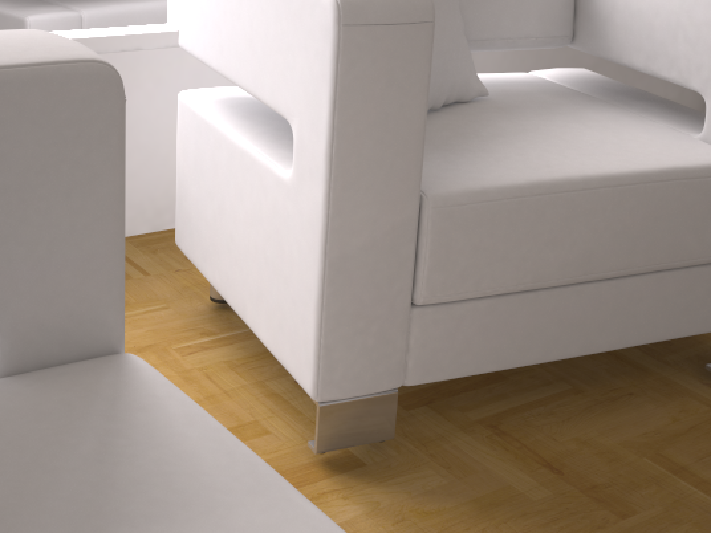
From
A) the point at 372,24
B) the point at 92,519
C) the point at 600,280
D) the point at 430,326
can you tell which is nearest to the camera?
the point at 92,519

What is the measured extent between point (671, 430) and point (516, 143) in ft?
2.05

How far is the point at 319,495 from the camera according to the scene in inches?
79.5

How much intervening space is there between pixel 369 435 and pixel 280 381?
317 mm

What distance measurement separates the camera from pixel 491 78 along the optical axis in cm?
278

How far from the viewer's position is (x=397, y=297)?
2.03 meters

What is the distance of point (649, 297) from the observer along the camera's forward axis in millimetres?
2302

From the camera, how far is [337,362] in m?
2.02

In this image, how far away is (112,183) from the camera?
127 cm

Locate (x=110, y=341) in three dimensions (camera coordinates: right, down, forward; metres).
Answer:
(-0.28, 0.09, 1.34)

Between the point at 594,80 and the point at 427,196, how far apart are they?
1038mm

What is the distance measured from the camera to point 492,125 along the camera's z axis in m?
2.37

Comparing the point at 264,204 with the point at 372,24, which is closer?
the point at 372,24

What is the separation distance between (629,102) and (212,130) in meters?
0.97

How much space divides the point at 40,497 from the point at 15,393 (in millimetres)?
206

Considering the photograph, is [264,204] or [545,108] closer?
[264,204]

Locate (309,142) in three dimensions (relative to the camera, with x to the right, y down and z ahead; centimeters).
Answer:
(-8, -20, 193)

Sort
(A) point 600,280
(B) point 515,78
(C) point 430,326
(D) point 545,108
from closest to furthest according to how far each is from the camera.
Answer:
(C) point 430,326 → (A) point 600,280 → (D) point 545,108 → (B) point 515,78

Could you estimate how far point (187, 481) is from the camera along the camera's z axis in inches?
42.9

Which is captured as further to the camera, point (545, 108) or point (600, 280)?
point (545, 108)

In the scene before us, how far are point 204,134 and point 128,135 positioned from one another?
613 mm

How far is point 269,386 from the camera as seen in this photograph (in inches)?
92.7

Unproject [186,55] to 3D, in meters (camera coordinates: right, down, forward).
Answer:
(-0.43, -0.54, 2.95)
